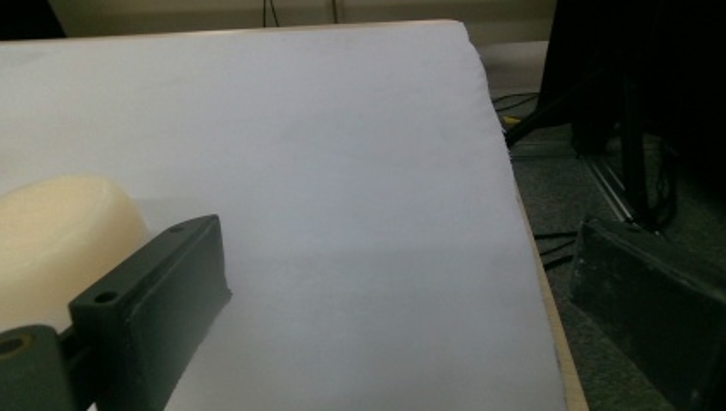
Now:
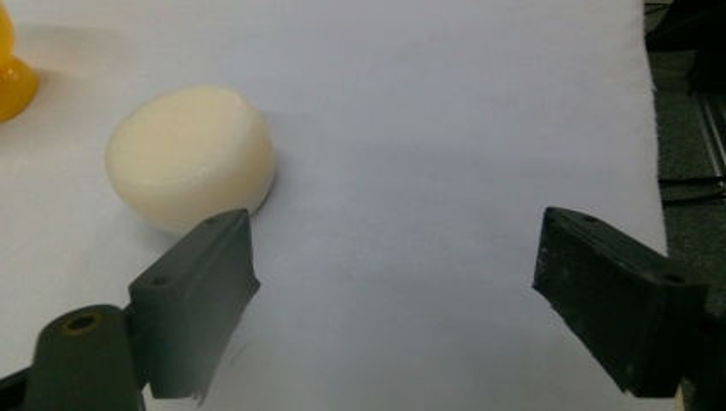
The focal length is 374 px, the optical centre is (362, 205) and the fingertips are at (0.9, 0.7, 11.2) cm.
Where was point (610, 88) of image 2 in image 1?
[470, 135]
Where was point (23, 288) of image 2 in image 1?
out of view
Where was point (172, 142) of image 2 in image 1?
[16, 230]
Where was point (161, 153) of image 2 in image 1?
[1, 241]
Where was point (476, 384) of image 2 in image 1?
out of view
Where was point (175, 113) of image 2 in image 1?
[27, 202]
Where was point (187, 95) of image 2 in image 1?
[45, 184]
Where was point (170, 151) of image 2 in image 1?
[12, 238]
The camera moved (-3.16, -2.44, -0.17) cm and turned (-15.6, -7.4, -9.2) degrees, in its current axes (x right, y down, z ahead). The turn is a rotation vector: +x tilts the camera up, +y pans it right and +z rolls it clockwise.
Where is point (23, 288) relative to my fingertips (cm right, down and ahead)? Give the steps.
Same point in image 1: out of view, so can't triangulate
Estimated depth ≈ 16.2 cm
Right of the camera ≈ -14.9 cm
Down from the camera ≈ 3.7 cm
Offset = (right, down, depth) − fingertips = (-14.9, 3.7, 16.2) − (0.9, 0.7, 11.2) = (-15.8, 3.0, 5.0) cm
Between the fingers? no
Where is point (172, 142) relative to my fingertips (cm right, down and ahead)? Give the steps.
Same point in image 1: (16, 230)
Lens distortion: small
Without the rotation = (16, 230) rotated by (15.6, 7.4, 9.2) degrees = (94, 81)
Parallax in x = 94 − 172 = -78 px
Pixels from centre = 94 − 362 = -268 px
Depth = (focal length × move right − pixels from centre × move ahead) ÷ parallax = (374 × (-3.16) − (-268) × (-0.17)) ÷ (-78) = (-1181.84 − 45.56) ÷ (-78) = -1227.4 ÷ (-78) = 15.7 cm
Right of the camera = (x − centre x) × depth ÷ focal length = (172 − 362) × 15.7 ÷ 374 = -8.0 cm
Down from the camera = (y − centre y) × depth ÷ focal length = (142 − 205) × 15.7 ÷ 374 = -2.6 cm
Offset = (right, down, depth) − fingertips = (-8.0, -2.6, 15.7) − (0.9, 0.7, 11.2) = (-8.9, -3.3, 4.5) cm
Between the fingers? no
